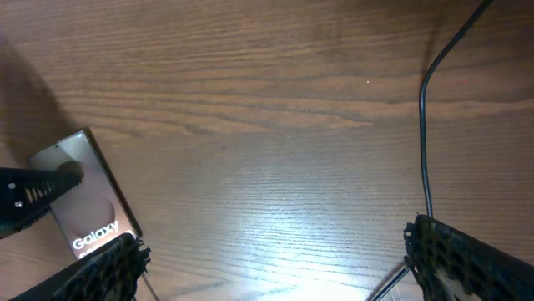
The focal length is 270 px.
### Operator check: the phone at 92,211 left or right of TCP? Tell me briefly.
To line up with the phone at 92,211, the gripper must shift left.

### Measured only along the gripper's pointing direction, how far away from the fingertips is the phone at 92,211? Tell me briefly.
Looking down the gripper's axis, the fingertips are behind the phone at 92,211 by 21.6 centimeters.

